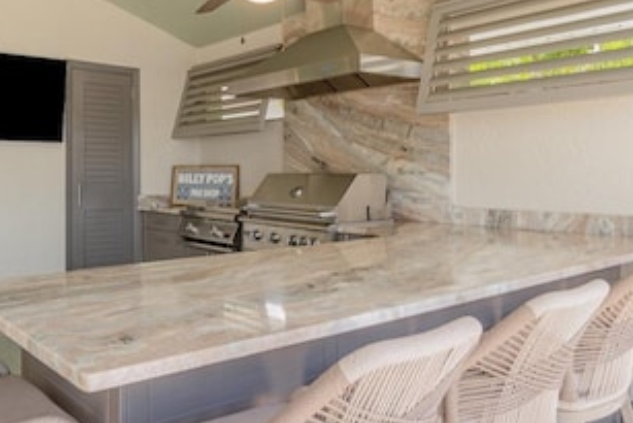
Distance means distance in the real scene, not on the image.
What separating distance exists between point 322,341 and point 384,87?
8.58 ft

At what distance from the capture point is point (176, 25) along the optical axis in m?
5.09

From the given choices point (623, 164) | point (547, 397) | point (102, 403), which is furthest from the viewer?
point (623, 164)

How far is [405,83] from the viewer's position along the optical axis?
12.9 feet

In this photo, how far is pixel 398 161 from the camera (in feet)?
13.5

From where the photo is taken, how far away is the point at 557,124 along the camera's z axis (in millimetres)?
3453

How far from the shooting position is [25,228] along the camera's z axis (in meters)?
4.40

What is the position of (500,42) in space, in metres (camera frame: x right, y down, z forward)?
(0.97, -0.95, 3.42)

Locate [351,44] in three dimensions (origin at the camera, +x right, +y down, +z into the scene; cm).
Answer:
(18, -99, 344)

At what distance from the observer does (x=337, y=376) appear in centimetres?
89

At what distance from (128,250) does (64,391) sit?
3920 millimetres

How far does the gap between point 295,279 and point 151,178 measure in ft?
12.7

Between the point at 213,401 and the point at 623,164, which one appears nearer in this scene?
the point at 213,401

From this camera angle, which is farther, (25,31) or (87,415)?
(25,31)

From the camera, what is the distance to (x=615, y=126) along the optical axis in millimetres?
3278

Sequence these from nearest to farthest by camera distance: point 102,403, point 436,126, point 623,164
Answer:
point 102,403 → point 623,164 → point 436,126

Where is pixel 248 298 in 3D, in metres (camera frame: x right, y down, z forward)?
(-0.19, 0.22, 1.50)

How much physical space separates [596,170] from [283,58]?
6.18ft

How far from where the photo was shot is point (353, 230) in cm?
366

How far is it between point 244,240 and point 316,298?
2.76 m

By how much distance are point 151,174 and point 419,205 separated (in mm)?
2579

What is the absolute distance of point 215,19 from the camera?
487 cm

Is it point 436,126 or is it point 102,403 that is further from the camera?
point 436,126
